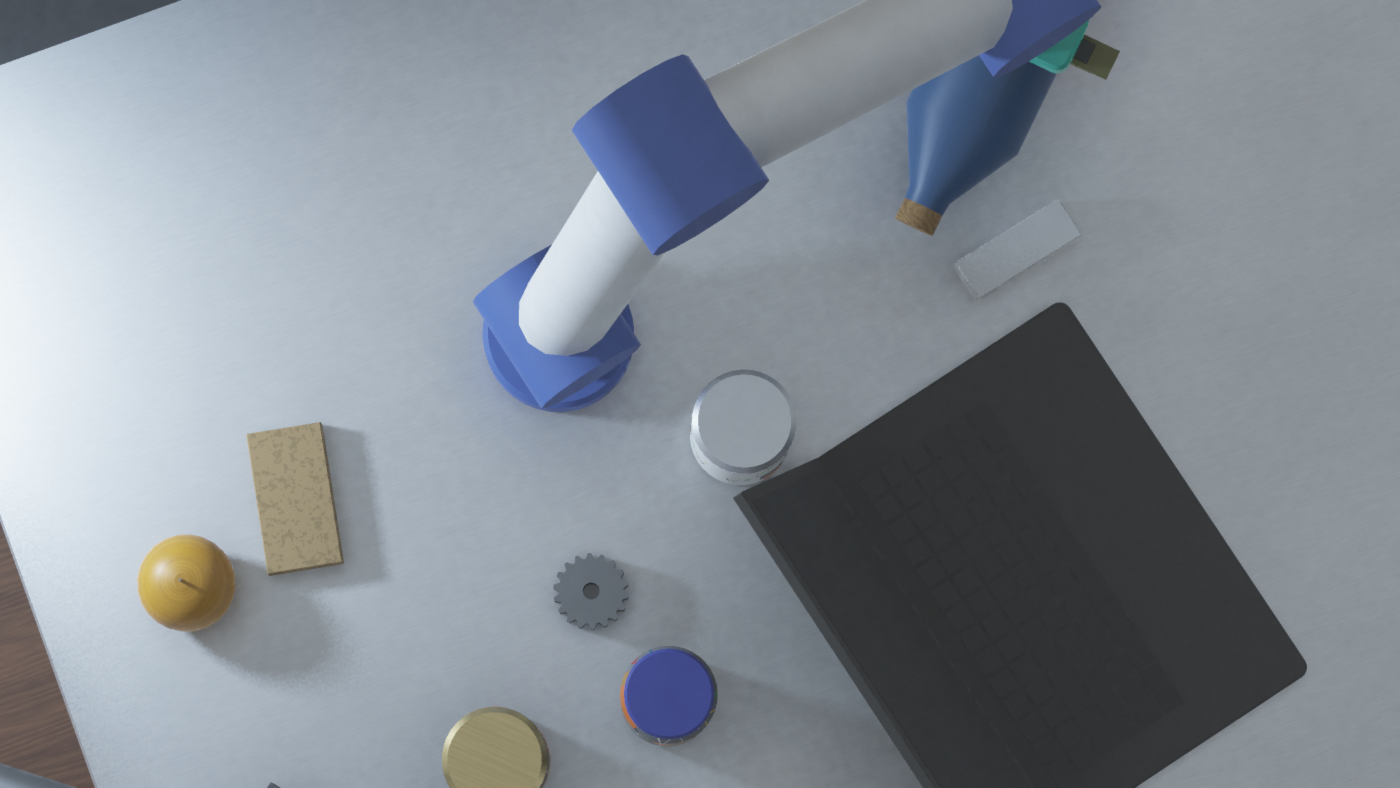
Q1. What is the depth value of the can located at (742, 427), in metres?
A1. It's about 2.90 meters away.

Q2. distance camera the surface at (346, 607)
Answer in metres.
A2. 2.99 meters, roughly.

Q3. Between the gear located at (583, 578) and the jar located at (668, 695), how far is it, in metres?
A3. 0.16 meters or so.

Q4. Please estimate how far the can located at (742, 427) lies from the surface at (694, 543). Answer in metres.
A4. About 0.14 meters, straight-line.

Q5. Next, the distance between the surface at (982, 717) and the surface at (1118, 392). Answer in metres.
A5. 0.26 meters or so.

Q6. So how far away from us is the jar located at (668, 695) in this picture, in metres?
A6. The depth is 2.84 meters.

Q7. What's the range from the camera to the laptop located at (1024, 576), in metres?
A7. Looks like 2.99 meters.

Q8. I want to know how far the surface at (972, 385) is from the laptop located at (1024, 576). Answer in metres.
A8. Around 0.14 meters, point to point.

